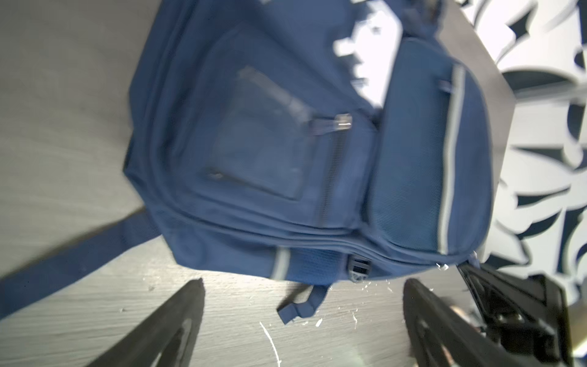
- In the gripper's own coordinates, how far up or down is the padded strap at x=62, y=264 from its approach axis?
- Go 4.0 centimeters down.
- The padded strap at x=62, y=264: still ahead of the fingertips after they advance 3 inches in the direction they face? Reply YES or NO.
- NO
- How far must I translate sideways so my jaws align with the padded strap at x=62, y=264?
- Probably 18.2 centimeters left.
